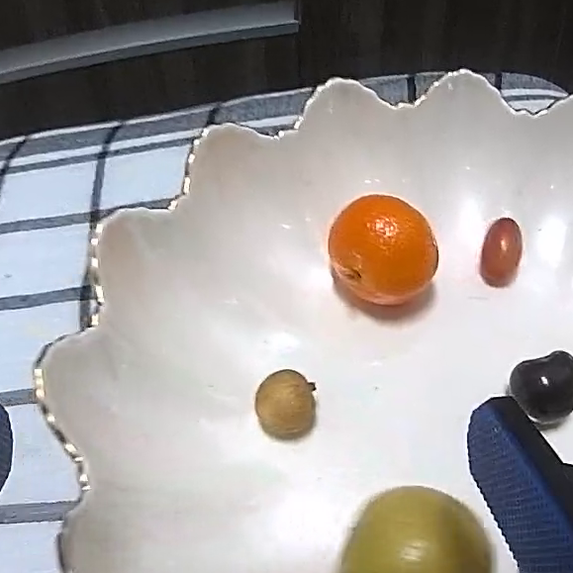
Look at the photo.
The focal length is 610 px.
Operator: If the arms must not cross, with one working from the image's left and the other from its right, which object goes to the right arm, the blurred green fruit seen at 413,563 or the brown longan?
1: the brown longan
2: the blurred green fruit
Robot: 2
Operator: Printed on a clear overhead transparency and flipped over, which side of the dark cherry seen at 545,388 would the blurred green fruit seen at 413,563 show up on, right or left?
1: left
2: right
Robot: 2
Operator: If the image were spun a whole turn in its own plane, would the red oval fruit seen at 502,252 lie to the right or left of the brown longan?
1: right
2: left
Robot: 1
Operator: Say someone nudges the red oval fruit seen at 502,252 straight away from the middle of the picture. Would it slide left or right?
1: right
2: left
Robot: 1
